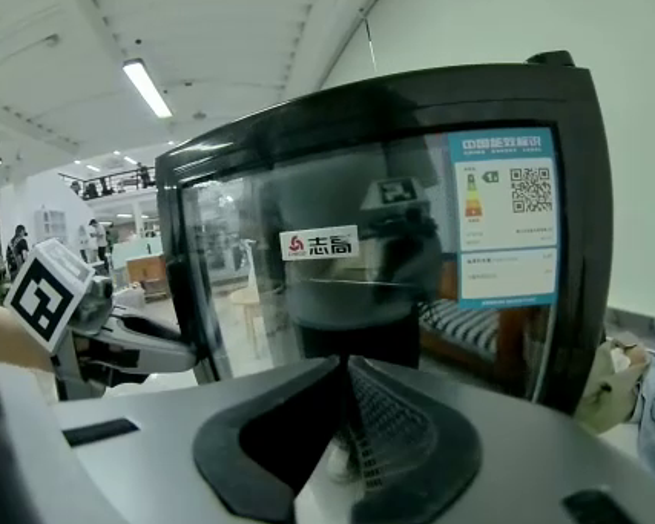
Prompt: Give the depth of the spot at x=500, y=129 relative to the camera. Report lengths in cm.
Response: 10.8 centimeters

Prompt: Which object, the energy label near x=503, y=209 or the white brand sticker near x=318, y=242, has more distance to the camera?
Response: the white brand sticker

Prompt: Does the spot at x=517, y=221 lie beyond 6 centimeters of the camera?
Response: yes

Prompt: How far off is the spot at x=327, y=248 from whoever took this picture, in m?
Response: 0.176 meters

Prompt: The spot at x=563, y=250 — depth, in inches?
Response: 4.1 inches

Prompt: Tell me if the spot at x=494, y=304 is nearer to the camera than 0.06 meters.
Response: no

